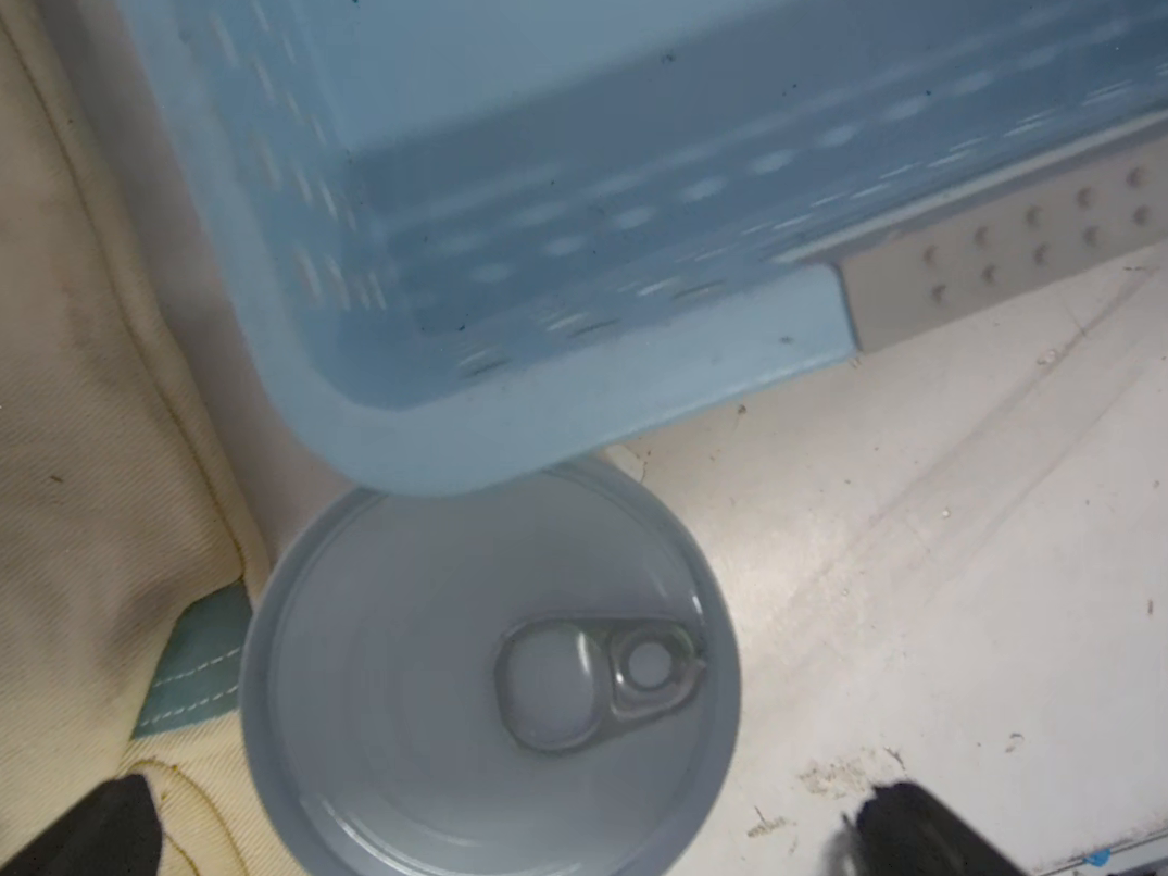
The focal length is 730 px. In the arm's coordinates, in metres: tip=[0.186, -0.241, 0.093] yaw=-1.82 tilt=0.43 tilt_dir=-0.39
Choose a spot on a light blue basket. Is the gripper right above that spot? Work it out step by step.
Light blue basket: at (567, 35)
Where the gripper would land: (510, 753)
Gap right in the image ≈ 0.016 m
Gap up in the image ≈ 0.124 m
Image right, in the arm's axes = (cos(yaw), sin(yaw)) = (cos(-1.82), sin(-1.82)) = (-0.247, -0.969)
Image up, in the arm's axes = (-sin(yaw), cos(yaw)) = (0.969, -0.247)
Move = gap right × image right + gap up × image up = 0.016 × (-0.247, -0.969) + 0.124 × (0.969, -0.247) = (0.116, -0.046) m
Goal = tip + move = (0.186, -0.241) + (0.116, -0.046) = (0.302, -0.287) m
Distance to move = √(0.116² + (-0.046)²) = 0.125 m
Lined up (within 0.02 m)? 0.125 ≥ 0.02, so no
